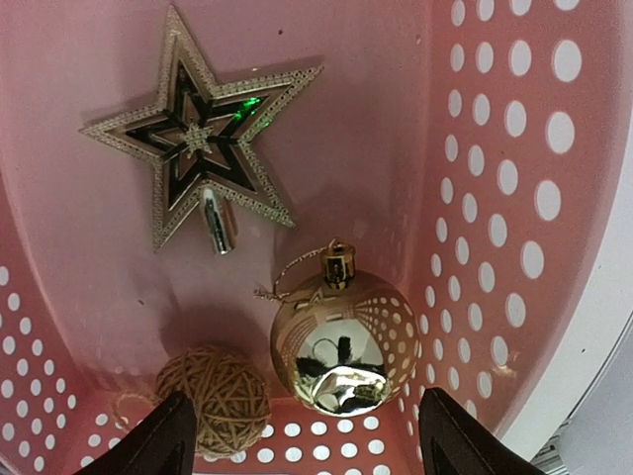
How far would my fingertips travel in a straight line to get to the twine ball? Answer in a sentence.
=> The distance from the fingertips to the twine ball is 51 mm.
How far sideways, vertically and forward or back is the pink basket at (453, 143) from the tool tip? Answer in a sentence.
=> The end effector reaches the pink basket with its fingertips after moving 48 mm right, 71 mm up and 43 mm forward.
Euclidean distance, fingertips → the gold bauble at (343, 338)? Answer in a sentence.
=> Measured from the fingertips, the gold bauble at (343, 338) is 27 mm away.
